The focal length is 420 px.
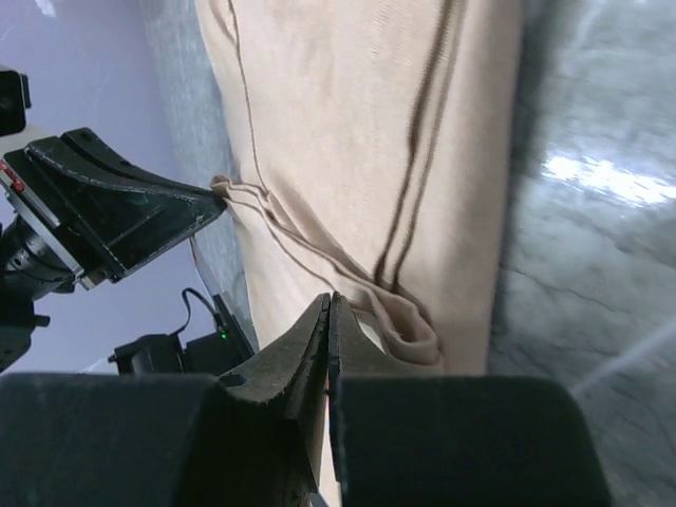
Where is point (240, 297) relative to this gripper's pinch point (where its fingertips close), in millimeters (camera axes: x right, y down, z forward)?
(-119, 35, 339)

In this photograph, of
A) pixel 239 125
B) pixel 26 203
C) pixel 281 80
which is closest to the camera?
pixel 281 80

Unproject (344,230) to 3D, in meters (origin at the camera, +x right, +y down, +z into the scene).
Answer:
(-0.001, -0.008, 0.155)

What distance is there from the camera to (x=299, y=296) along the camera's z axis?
0.715ft

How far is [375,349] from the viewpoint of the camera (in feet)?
0.302

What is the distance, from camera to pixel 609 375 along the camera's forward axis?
89 millimetres

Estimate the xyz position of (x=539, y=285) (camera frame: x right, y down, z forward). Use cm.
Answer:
(4.6, 0.8, 9.9)

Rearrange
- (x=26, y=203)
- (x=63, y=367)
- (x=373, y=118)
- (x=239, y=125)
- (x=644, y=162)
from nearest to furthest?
(x=644, y=162), (x=373, y=118), (x=239, y=125), (x=26, y=203), (x=63, y=367)

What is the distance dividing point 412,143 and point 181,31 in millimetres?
359

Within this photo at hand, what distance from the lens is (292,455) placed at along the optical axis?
63 mm

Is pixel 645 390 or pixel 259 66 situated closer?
pixel 645 390

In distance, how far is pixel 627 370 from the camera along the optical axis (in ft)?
0.279

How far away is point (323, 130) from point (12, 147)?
0.793ft

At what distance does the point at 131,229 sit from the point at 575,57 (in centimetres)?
27.8

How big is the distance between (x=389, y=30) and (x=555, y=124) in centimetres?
4.4

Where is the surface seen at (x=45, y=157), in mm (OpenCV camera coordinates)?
(-189, -59, 258)

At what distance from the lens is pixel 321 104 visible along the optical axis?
144 millimetres

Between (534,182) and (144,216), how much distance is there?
10.02 inches

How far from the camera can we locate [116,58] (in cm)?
60.9

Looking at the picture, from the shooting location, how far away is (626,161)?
74 millimetres

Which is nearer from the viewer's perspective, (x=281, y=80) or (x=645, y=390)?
(x=645, y=390)

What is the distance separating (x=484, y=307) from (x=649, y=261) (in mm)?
40

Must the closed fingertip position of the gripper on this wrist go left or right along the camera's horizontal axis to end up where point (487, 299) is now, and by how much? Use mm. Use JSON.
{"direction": "right", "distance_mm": 42}

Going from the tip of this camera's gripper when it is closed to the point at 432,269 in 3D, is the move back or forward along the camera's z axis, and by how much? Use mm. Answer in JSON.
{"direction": "back", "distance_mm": 38}

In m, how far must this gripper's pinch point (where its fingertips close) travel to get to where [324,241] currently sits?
0.031

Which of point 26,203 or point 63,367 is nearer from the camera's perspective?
point 26,203

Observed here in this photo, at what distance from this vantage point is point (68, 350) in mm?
770
